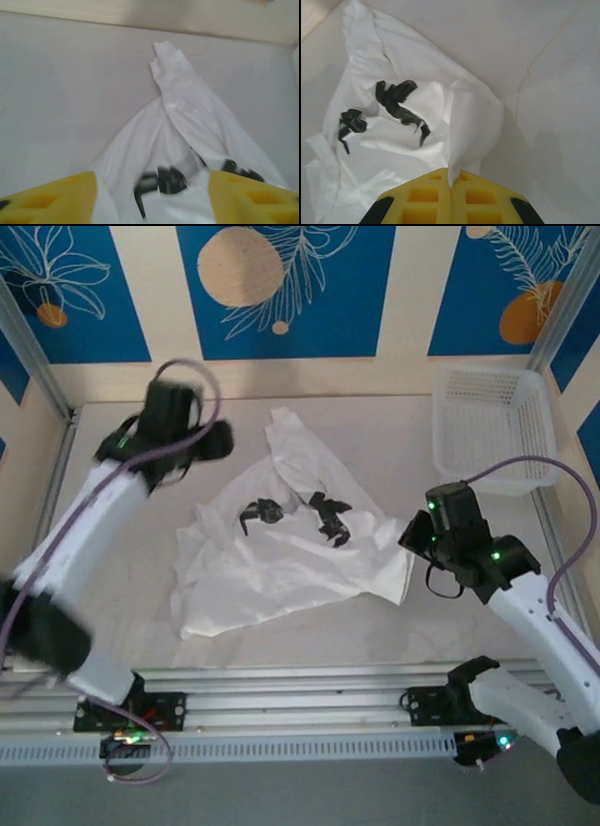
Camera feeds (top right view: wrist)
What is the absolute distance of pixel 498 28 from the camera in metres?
0.286

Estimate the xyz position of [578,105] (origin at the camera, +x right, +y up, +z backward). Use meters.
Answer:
(0.160, 0.008, -0.225)

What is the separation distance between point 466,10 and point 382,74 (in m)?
0.210

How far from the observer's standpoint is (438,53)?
0.331 metres

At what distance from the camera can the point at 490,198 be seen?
0.072 metres

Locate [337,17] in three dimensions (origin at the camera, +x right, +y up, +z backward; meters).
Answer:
(-0.308, 0.260, -0.500)

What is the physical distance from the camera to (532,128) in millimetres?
246

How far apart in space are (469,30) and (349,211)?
430mm

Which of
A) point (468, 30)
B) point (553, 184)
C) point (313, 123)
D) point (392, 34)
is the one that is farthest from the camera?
point (313, 123)

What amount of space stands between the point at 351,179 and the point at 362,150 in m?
0.068

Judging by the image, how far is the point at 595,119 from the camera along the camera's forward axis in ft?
0.708

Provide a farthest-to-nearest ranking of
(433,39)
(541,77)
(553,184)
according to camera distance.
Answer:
(433,39) > (541,77) > (553,184)

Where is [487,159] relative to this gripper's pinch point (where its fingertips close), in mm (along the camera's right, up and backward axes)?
(54, -35, -173)

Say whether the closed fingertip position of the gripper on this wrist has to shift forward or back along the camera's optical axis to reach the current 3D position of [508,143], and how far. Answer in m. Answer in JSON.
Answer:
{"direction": "forward", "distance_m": 0.163}

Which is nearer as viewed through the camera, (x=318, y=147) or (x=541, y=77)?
(x=541, y=77)

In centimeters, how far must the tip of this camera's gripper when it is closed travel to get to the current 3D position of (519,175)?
18.5

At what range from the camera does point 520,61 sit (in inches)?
10.40

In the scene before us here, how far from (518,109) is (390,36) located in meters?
0.307

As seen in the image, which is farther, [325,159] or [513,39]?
[325,159]

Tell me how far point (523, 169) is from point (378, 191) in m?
0.271

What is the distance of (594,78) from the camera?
0.222 meters

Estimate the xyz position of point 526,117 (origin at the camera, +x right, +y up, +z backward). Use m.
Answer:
(0.105, -0.007, -0.251)

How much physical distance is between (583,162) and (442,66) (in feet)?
0.815

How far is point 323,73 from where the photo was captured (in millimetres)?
496

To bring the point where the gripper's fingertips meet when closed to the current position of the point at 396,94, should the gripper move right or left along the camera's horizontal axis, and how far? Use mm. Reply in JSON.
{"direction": "left", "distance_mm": 86}

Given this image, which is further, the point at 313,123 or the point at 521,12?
the point at 313,123

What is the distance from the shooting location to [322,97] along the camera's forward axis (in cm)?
48.4
